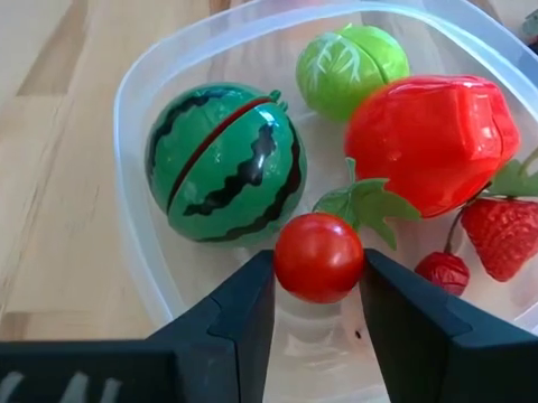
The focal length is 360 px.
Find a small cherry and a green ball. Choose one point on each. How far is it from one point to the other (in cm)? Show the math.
Small cherry: pixel (441, 272), depth ≈ 14.1 cm
Green ball: pixel (353, 67), depth ≈ 15.9 cm
Offset in the image plane ≈ 9.2 cm
Depth offset = 15.9 − 14.1 = 1.8 cm
Total distance = √(offset in the image plane² + depth offset²) = √(9.2² + 1.8²) = 9.4 cm
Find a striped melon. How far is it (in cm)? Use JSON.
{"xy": [224, 157], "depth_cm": 11.6}
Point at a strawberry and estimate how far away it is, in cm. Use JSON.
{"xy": [504, 234], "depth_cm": 13.9}
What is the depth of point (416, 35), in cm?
22.5
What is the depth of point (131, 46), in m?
0.225
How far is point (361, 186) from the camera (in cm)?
13.4
